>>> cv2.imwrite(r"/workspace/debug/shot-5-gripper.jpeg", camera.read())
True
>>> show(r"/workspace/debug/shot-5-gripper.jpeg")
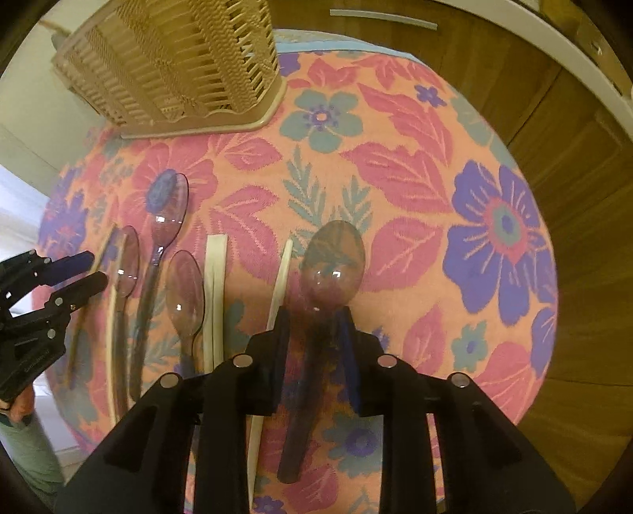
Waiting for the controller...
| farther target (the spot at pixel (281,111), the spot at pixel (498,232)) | spot at pixel (281,111) |
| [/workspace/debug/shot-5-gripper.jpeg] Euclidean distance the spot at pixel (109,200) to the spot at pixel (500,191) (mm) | 333 |
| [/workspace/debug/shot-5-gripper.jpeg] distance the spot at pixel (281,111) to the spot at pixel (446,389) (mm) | 201 |
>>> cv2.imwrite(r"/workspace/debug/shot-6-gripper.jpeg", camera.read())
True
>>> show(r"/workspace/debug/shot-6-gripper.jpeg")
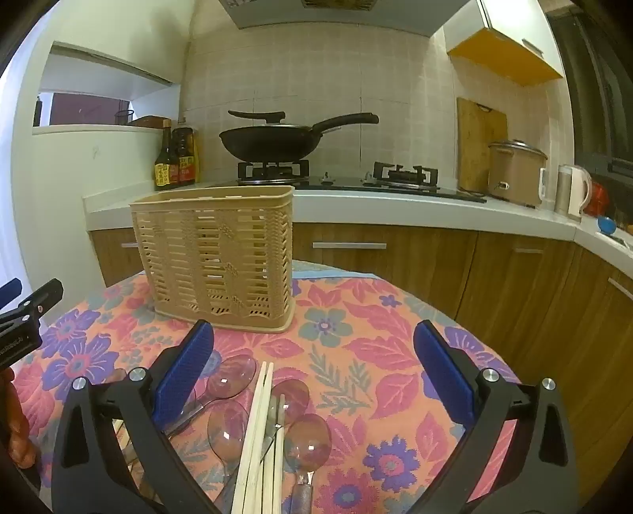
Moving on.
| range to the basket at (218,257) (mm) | 223 |
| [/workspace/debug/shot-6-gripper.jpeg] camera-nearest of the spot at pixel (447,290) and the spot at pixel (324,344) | spot at pixel (324,344) |
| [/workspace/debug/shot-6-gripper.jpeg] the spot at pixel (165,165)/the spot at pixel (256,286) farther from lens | spot at pixel (165,165) |
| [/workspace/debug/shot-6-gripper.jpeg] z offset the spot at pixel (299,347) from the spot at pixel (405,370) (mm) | 32 |
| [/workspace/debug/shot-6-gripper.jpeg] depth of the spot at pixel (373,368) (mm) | 207 |
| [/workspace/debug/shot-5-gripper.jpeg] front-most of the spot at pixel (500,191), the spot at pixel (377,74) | spot at pixel (500,191) |
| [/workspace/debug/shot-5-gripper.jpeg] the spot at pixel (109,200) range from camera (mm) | 164 |
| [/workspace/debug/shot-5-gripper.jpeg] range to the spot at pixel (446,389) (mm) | 63 |
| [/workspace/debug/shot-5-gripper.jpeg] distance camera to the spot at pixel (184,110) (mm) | 141 |
